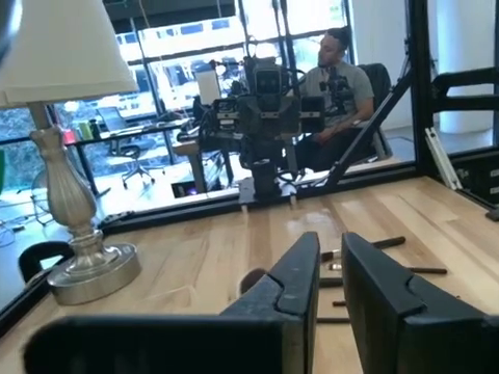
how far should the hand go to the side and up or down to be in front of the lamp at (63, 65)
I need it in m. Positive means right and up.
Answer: (-0.279, 0.059)
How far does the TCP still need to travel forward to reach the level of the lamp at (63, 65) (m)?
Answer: 0.305
